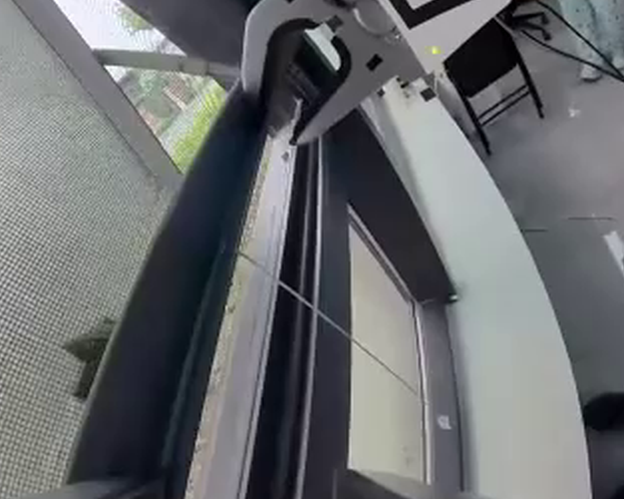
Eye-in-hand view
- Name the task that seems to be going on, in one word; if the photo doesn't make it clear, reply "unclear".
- Unclear
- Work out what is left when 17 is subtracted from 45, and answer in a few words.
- Twenty-eight
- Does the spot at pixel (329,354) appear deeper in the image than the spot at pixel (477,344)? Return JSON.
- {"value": false}
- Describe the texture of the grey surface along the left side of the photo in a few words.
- Fine grid-like mesh
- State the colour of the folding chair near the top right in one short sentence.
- The folding chair is black.
